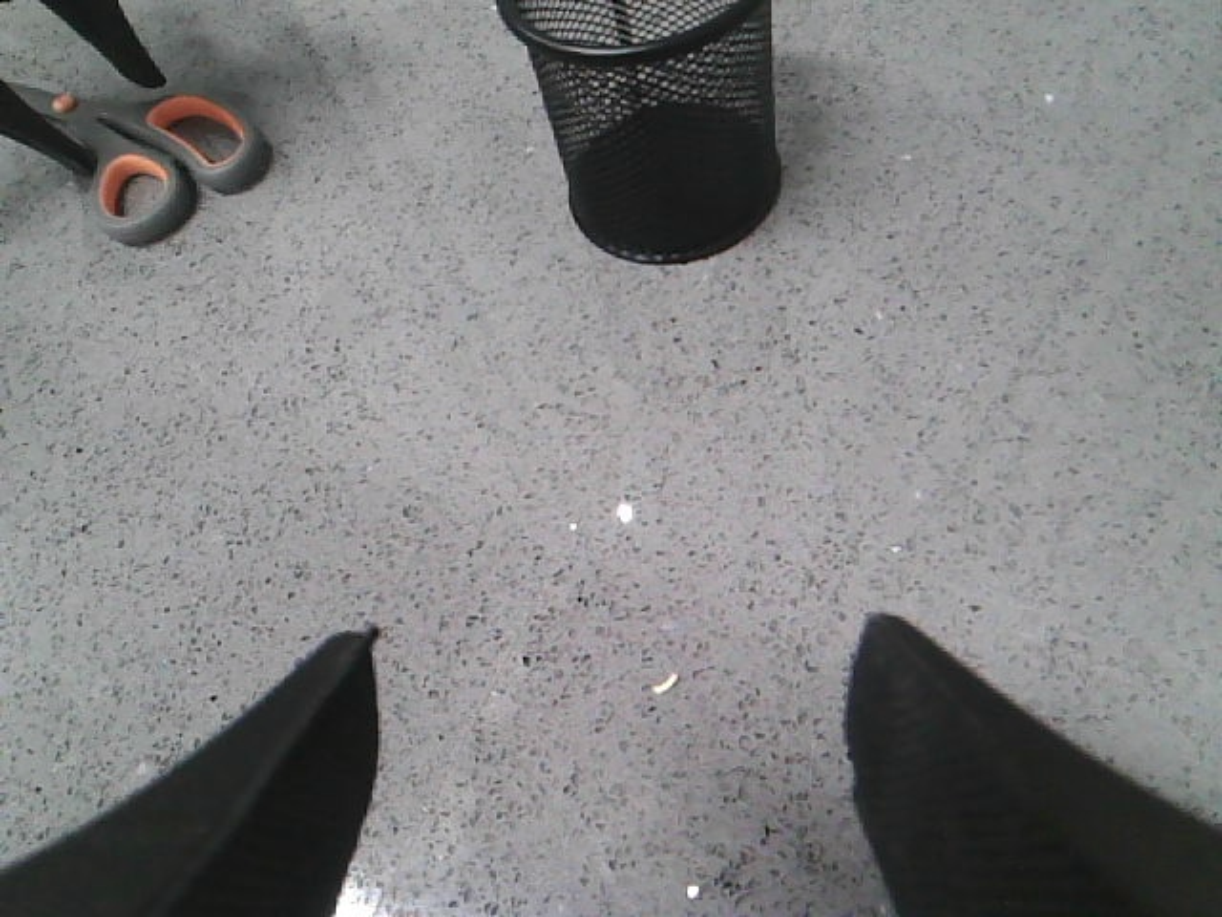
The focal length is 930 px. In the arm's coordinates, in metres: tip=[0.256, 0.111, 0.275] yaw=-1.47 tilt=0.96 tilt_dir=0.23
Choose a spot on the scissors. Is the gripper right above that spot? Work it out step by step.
Scissors: pixel (134, 142)
Spot straight below the gripper: (730, 880)
Gap right in the image ≈ -0.232 m
Gap up in the image ≈ 0.305 m
Image right, in the arm's axes = (cos(yaw), sin(yaw)) = (cos(-1.47), sin(-1.47)) = (0.101, -0.995)
Image up, in the arm's axes = (-sin(yaw), cos(yaw)) = (0.995, 0.101)
Move = gap right · image right + gap up · image up = -0.232 · (0.101, -0.995) + 0.305 · (0.995, 0.101) = (0.280, 0.262) m
New position = tip + move = (0.256, 0.111) + (0.280, 0.262) = (0.536, 0.373) m
Length of the move = √(0.280² + 0.262²) = 0.383 m
Lined up (within 0.02 m)? 0.383 ≥ 0.02, so no
